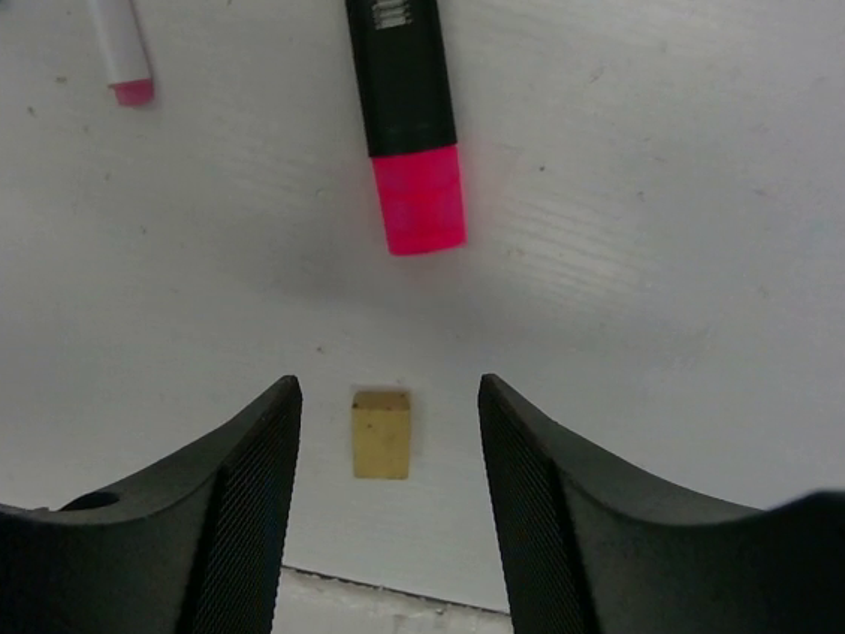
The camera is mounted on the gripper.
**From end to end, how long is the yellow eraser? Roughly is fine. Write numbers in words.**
Three centimetres.

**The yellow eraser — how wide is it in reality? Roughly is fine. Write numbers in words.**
Two centimetres.

